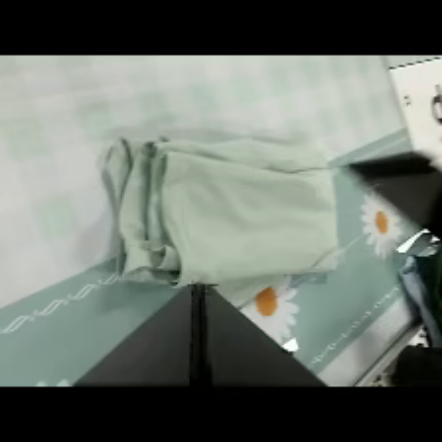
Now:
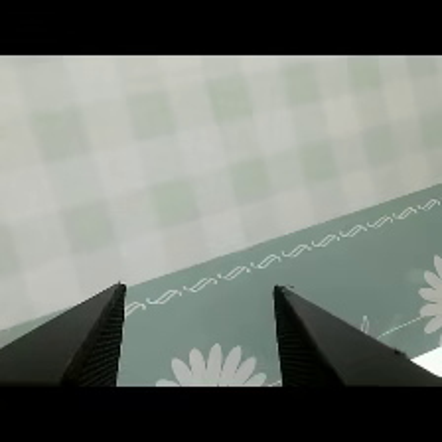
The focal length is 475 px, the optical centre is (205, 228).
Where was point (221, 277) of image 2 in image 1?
[37, 315]
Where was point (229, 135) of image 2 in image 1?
[32, 172]
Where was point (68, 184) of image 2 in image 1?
out of view
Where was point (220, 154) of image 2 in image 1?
[23, 192]
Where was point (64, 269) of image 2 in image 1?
out of view
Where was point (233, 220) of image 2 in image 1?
[44, 256]
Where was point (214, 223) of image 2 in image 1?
[23, 262]
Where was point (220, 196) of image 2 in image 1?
[27, 233]
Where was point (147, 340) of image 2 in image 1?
out of view
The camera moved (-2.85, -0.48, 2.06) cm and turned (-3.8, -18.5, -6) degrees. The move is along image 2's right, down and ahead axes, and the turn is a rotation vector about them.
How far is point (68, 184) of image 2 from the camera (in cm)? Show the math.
In image 1: out of view, so can't triangulate
Depth ≈ 38.6 cm
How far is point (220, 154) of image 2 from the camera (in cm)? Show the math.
In image 1: (23, 192)
Lens distortion: small
Without the rotation = (23, 192) rotated by (3.8, 18.5, 6) degrees = (190, 153)
Disparity in x = 190 - 220 = -30 px
Pixels from centre = 190 - 205 = -15 px
Depth = (focal length * move right - pixels from centre * move ahead) / disparity = (475 * (-2.85) - (-15) * 2.06) / (-30) = (-1353.75 - (-30.9)) / (-30) = -1322.85 / (-30) = 44.1 cm
